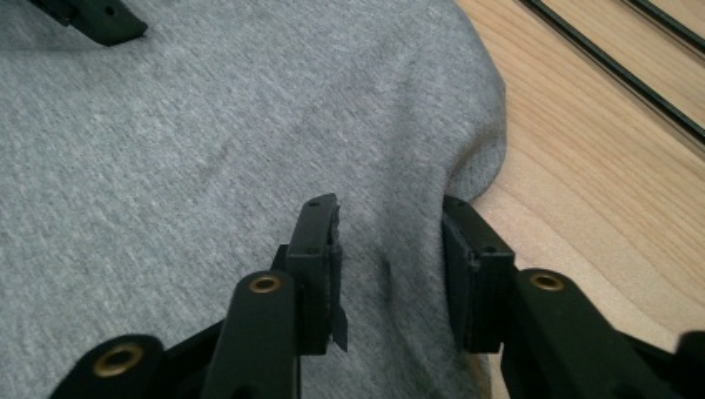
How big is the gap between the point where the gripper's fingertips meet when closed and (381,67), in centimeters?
5.1

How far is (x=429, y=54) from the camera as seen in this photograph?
115mm

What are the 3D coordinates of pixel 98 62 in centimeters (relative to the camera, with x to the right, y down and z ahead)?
(-9.1, -4.9, 12.9)

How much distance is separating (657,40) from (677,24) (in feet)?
0.033

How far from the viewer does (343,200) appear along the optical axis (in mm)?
99

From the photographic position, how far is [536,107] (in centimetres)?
13.2

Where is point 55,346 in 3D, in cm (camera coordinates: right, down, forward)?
(-7.2, 3.6, 8.7)

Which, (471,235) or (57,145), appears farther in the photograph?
(57,145)

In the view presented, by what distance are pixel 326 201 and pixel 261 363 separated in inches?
1.88

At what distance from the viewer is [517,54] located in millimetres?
141

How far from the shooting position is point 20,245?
0.316ft

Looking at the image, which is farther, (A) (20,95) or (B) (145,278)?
(A) (20,95)

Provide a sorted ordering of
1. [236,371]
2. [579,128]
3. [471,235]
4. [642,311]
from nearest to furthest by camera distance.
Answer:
[236,371] → [471,235] → [642,311] → [579,128]

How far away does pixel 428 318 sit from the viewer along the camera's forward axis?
8.0 cm

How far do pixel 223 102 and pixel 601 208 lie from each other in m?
0.127

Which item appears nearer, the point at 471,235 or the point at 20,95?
the point at 471,235

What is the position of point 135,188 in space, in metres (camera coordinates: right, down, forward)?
(-0.061, -0.003, 0.102)

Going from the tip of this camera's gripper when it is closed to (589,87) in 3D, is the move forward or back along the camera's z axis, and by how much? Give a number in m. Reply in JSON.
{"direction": "forward", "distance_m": 0.022}

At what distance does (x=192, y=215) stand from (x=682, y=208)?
0.494 ft

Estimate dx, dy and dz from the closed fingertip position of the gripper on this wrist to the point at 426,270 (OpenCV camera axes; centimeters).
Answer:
(0.8, 0.9, -3.1)

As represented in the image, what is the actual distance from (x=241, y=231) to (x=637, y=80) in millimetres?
149

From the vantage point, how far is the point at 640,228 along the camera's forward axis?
0.371 feet

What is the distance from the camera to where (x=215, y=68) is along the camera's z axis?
0.411 feet

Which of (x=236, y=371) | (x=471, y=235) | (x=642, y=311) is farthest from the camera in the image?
(x=642, y=311)

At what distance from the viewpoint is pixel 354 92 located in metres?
0.117

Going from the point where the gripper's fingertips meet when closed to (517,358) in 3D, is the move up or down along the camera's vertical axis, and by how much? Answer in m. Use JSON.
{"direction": "down", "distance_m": 0.022}
